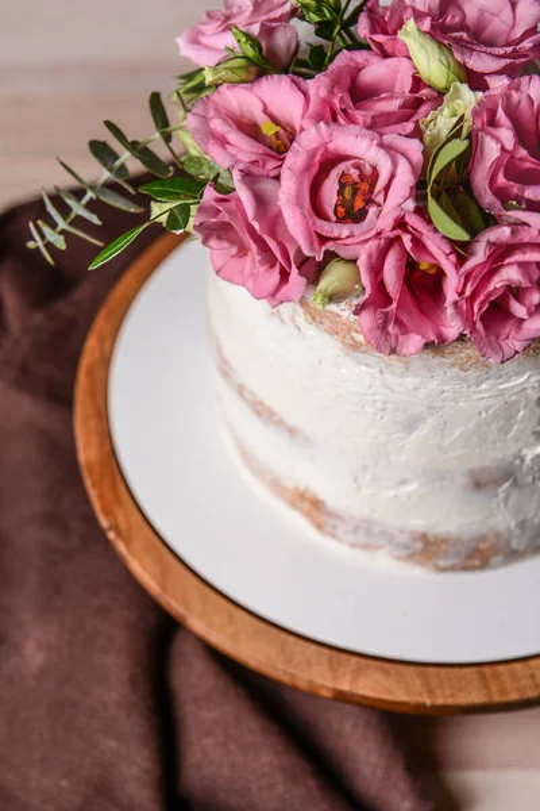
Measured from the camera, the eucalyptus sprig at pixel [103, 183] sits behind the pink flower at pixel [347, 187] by 109 millimetres.
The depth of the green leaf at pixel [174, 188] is 643 millimetres.
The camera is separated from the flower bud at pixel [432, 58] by 602 millimetres.
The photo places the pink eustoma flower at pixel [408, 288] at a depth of 614 millimetres.
